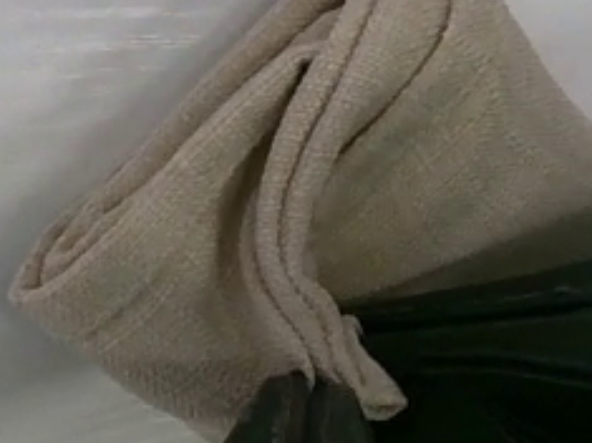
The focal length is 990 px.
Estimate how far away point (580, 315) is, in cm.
13.3
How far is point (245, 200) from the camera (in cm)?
14.5
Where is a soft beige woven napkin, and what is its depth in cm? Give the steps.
Pixel: (384, 144)
Endpoints: (107, 369), (534, 58)
Size in pixels = √((534 - 107)² + (369 - 58)²) = 528 px
True size ≈ 8.4 cm
Depth = focal length · true size / size in pixels = 990 · 8.4 / 528 = 15.8 cm
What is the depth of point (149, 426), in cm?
17.0
